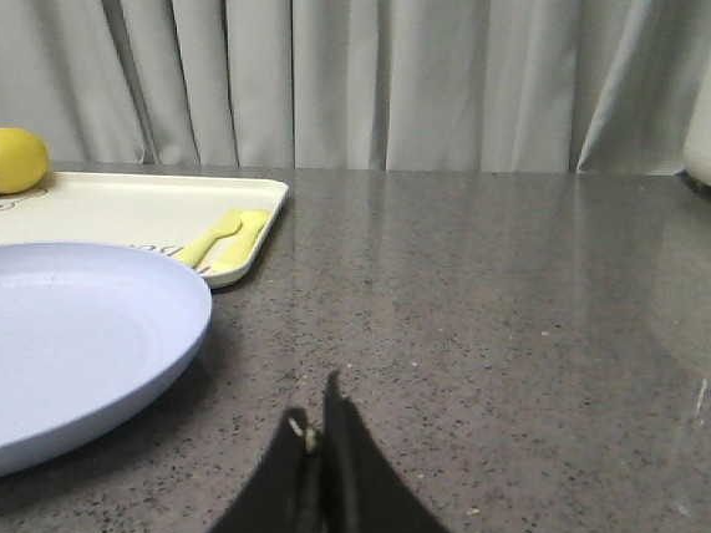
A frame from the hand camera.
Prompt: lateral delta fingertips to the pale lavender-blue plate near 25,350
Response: left by 15.6 cm

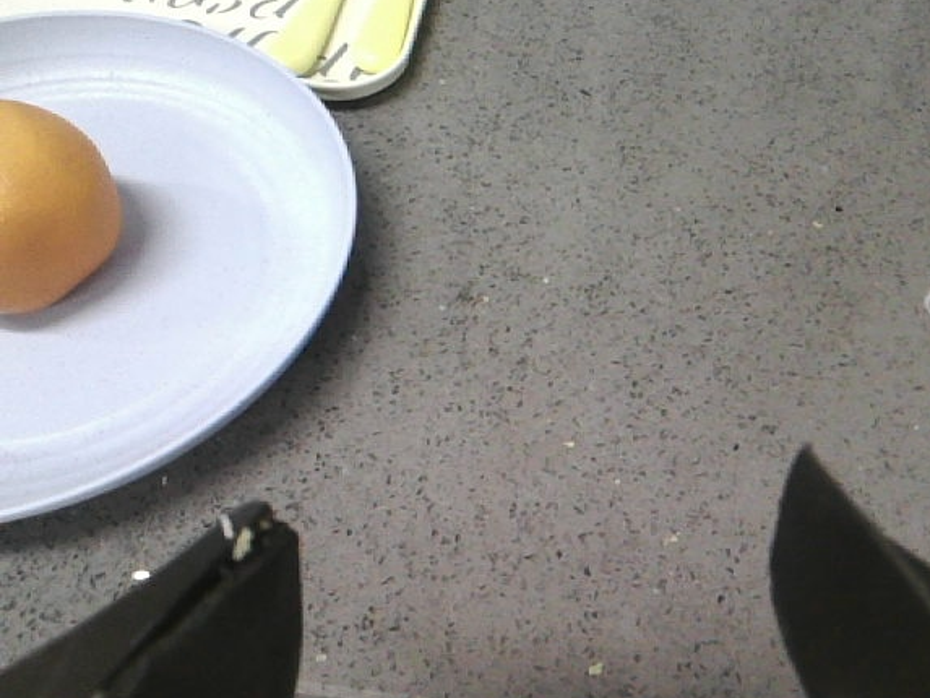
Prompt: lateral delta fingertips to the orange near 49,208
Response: left by 15.0 cm

